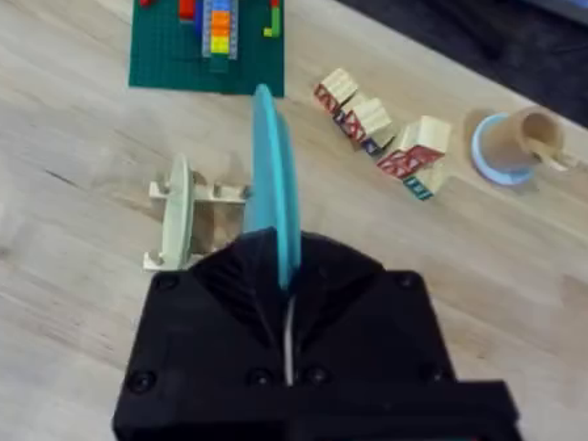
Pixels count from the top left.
| front-most of point (205, 225), point (533, 196) | Point (205, 225). |
| point (166, 101) distance to camera | 0.484 m. |
| point (533, 196) to point (311, 20) straight line | 0.320 m. |
| depth of point (582, 311) | 0.538 m. |
| depth gap point (526, 46) vs point (311, 20) | 1.222 m. |
